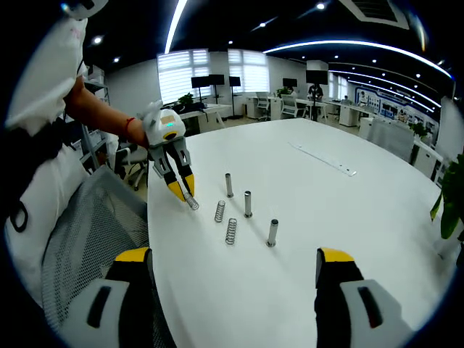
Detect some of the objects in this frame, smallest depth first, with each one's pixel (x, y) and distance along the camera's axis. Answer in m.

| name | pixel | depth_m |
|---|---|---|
| metal pin | [271, 241] | 0.239 |
| metal pin | [248, 214] | 0.306 |
| metal pin | [230, 193] | 0.364 |
| black monitor | [316, 77] | 2.611 |
| white office chair | [290, 106] | 3.325 |
| white window blind | [175, 69] | 3.437 |
| green potted plant | [284, 90] | 3.621 |
| black monitor | [202, 81] | 3.726 |
| black monitor | [214, 79] | 3.842 |
| white office chair | [263, 103] | 4.171 |
| black monitor | [233, 81] | 4.240 |
| white window blind | [251, 68] | 4.347 |
| black monitor | [286, 82] | 4.927 |

